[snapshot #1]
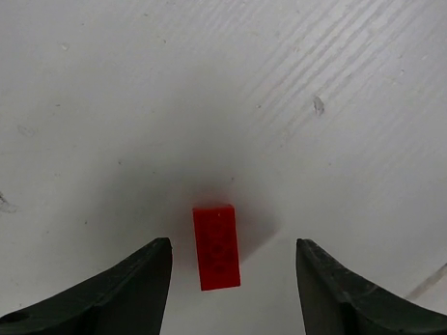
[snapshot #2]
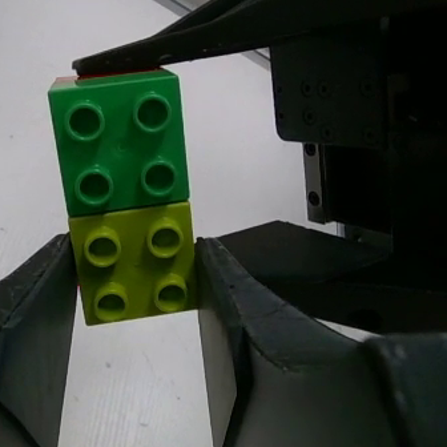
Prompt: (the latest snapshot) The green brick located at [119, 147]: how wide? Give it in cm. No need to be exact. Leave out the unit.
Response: 3

